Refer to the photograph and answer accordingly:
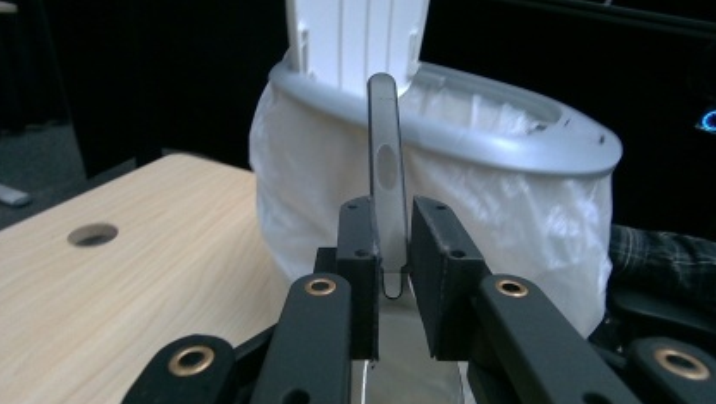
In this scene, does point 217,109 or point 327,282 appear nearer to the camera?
point 327,282

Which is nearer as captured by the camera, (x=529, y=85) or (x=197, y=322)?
(x=197, y=322)

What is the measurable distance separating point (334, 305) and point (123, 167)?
206.8 centimetres

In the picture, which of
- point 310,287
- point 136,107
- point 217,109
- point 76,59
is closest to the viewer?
point 310,287

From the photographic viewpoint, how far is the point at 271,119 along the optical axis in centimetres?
21.8

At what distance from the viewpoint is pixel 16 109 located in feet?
6.86

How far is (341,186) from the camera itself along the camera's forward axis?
7.89 inches

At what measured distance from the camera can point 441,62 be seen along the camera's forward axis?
4.032 ft

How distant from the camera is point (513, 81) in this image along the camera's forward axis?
1.18 metres

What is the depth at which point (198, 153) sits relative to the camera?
1846 mm

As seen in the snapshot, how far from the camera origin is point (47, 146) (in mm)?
2021

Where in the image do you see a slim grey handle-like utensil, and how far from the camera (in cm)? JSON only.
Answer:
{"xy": [384, 169], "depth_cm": 11.8}

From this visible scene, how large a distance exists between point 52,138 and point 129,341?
2.42 meters

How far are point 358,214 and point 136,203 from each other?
0.52 metres

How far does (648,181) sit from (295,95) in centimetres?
138.2

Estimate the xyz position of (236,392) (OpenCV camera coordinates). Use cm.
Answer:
(-1.9, 3.0, 5.8)

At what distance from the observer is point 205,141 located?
1788mm

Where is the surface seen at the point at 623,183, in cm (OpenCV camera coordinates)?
(87.2, -6.2, 121.1)
